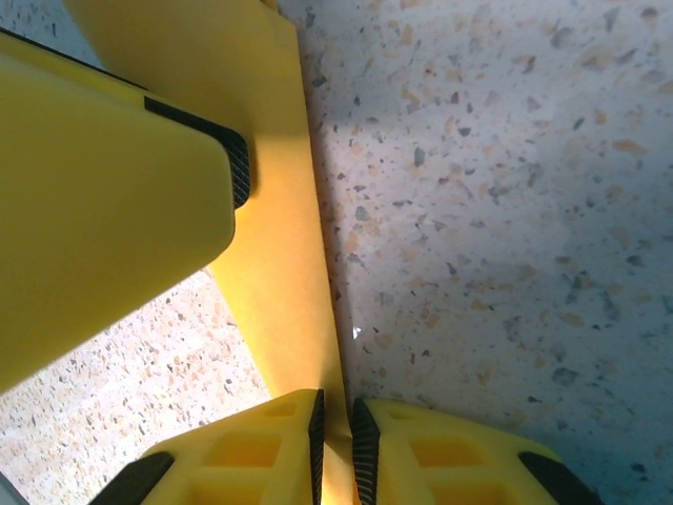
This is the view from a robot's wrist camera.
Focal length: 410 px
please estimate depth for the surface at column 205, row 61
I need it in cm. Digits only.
9.4
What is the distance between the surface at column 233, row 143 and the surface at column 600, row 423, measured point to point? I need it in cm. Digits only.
8.3
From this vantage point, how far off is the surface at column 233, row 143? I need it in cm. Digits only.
8.4
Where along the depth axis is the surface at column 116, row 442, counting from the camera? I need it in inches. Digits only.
6.2
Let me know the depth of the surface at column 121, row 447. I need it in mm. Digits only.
156
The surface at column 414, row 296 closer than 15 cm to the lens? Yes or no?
Yes
